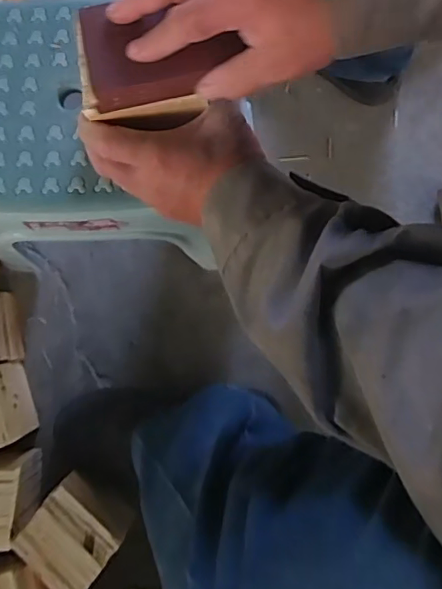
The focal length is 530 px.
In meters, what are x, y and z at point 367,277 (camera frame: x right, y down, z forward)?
(0.083, -0.015, 0.309)

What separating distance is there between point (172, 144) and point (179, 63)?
2.62 inches

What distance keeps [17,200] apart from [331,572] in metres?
0.358

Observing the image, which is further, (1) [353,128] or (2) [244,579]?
(1) [353,128]

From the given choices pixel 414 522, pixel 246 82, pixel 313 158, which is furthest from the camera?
pixel 313 158

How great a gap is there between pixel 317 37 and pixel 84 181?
0.824ft

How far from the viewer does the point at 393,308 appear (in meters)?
0.285

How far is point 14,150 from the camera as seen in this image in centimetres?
46.6

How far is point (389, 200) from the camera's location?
0.734m

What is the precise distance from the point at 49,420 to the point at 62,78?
465 millimetres

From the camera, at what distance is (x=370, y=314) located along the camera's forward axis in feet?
0.952

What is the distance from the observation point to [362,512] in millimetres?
288

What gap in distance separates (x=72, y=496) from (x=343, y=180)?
51.7 centimetres

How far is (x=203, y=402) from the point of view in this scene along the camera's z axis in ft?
2.007

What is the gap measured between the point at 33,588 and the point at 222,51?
0.642 m

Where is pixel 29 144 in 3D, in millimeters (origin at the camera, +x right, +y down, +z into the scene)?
(-175, -141, 466)

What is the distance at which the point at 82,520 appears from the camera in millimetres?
687

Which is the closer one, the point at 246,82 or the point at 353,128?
the point at 246,82

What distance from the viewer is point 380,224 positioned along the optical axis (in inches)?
12.85

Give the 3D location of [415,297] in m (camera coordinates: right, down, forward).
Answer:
(0.101, -0.003, 0.284)

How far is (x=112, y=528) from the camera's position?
0.696 m

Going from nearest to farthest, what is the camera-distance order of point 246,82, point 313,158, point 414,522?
point 414,522, point 246,82, point 313,158
